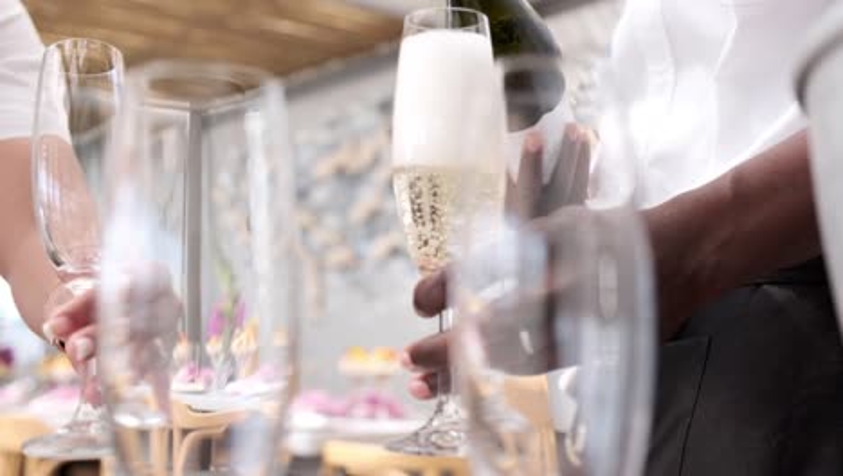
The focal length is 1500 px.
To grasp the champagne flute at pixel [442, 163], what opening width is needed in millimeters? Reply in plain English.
Maybe 52 mm.
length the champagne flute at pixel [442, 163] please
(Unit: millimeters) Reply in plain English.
Roughly 220 mm at its longest.
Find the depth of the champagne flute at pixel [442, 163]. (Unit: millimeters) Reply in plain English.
728 mm, roughly.
